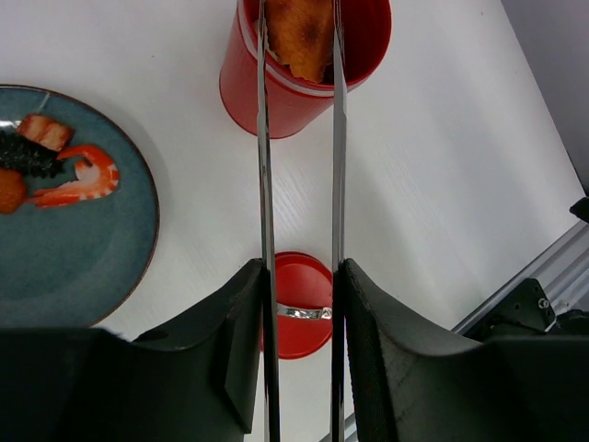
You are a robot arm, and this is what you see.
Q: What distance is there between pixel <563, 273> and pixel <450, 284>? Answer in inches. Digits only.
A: 7
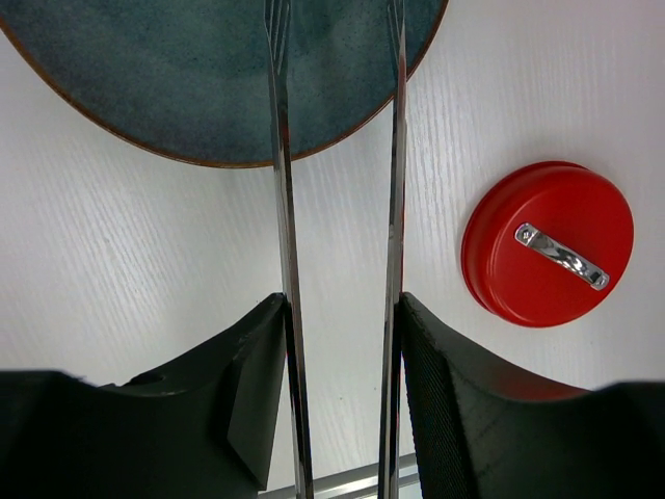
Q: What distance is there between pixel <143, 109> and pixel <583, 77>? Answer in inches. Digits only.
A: 10
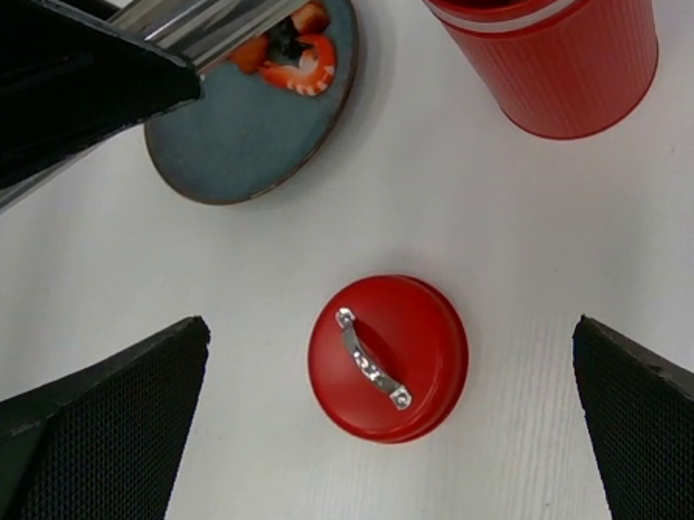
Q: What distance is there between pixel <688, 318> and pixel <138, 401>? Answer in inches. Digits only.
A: 12
